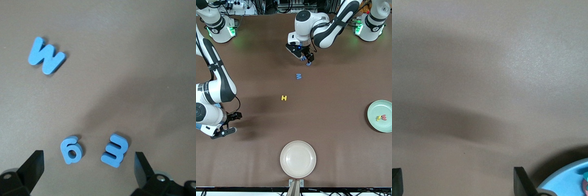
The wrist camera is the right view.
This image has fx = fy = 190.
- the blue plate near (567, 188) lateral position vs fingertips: 13 centimetres to the right.
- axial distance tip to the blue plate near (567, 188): 5 centimetres.
